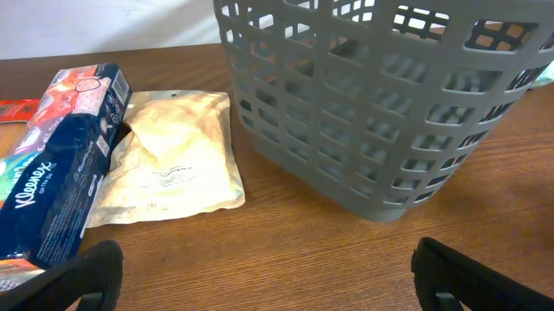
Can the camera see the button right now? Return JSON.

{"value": false}

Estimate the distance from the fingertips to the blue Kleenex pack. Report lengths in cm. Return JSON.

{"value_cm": 23.7}

